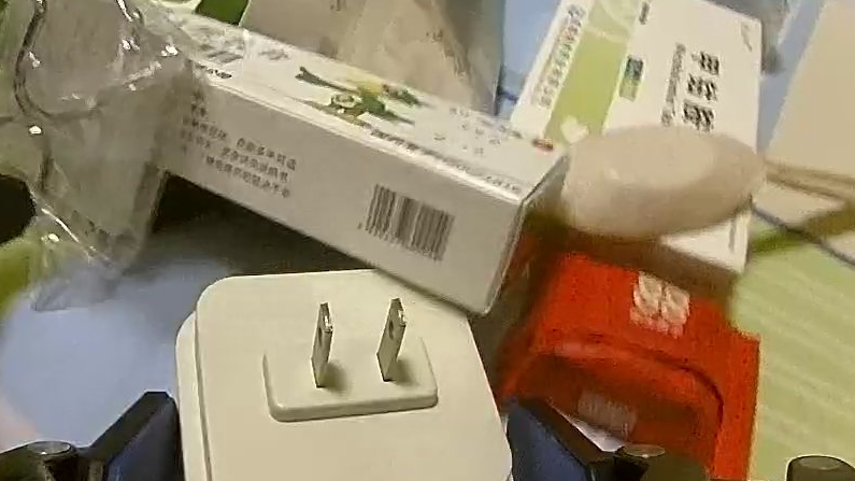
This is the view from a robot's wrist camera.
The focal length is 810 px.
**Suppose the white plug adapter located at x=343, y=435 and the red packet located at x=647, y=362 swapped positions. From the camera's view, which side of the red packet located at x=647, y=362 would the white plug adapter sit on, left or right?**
right

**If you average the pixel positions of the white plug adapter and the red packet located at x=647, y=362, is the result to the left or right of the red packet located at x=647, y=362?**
left

